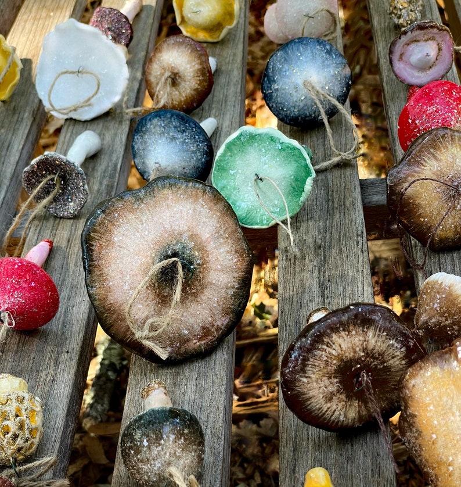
Operator: I'm trying to figure out if the knotted twine string near <155, 321> or the white mushroom stem near <84, 147> is closer to the camera. Which?
Robot: The knotted twine string
Operator: Report the depth value at the maroon mushroom ornament near <348, 366>.
Robot: Around 42.8 centimetres
Operator: Is the knotted twine string near <155, 321>'s width under 3.9 centimetres? True or false?
Robot: True
Operator: How far should the jaws open to grab the maroon mushroom ornament near <348, 366>?
Robot: Around 7.1 centimetres
Operator: Can I get the width of the dark brown mushroom ornament near <167, 267>?
Robot: Around 10.1 centimetres
